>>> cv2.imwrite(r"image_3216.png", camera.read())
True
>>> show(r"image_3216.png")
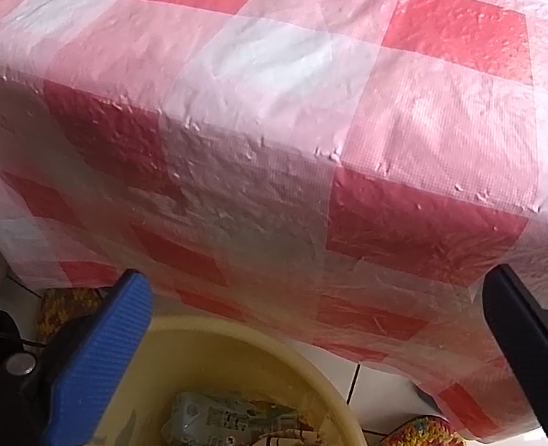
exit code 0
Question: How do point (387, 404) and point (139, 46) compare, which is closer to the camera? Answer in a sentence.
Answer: Point (139, 46) is nearer.

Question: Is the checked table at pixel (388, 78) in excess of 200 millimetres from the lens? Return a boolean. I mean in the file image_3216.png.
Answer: False

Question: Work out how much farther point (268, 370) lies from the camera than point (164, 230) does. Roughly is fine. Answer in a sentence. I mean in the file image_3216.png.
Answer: Depth difference is 112 millimetres.

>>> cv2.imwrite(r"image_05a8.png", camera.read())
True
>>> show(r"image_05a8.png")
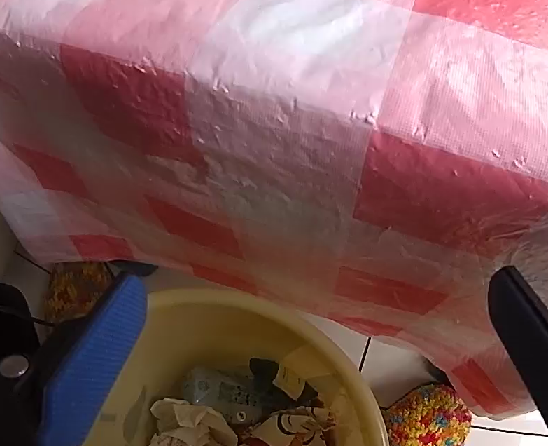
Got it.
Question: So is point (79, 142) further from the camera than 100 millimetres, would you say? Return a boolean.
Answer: True

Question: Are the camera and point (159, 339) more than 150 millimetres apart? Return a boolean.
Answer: True

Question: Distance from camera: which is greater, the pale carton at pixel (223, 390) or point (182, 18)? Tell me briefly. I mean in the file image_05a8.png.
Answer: the pale carton at pixel (223, 390)

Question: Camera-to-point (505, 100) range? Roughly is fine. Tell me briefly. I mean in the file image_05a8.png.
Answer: Roughly 103 millimetres from the viewpoint.

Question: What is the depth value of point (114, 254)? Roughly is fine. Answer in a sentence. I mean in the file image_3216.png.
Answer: It's about 301 millimetres away.

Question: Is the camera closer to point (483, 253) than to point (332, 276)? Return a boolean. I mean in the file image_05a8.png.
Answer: True

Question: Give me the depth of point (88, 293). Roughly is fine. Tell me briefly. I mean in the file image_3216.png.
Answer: Around 473 millimetres.

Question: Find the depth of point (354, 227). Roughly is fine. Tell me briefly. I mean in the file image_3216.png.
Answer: Around 129 millimetres.

